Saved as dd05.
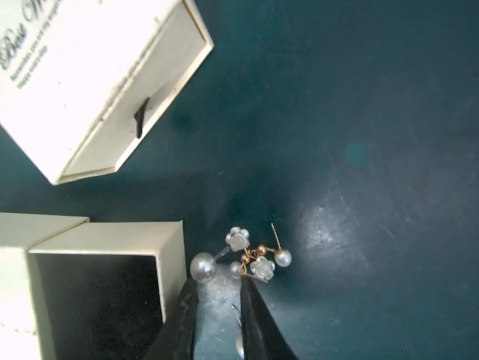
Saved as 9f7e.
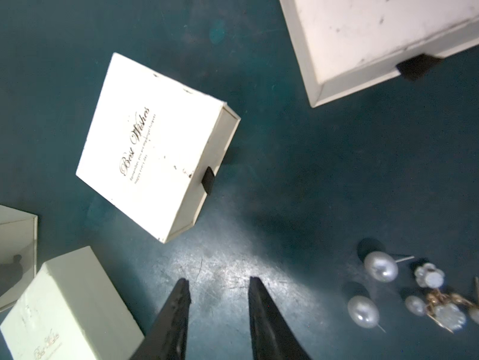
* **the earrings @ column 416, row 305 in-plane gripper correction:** 4.1 inches to the right; 0.5 inches down
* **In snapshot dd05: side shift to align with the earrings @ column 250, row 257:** 0.8 inches to the right
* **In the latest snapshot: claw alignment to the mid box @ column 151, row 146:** 1.3 inches to the left; 2.0 inches up
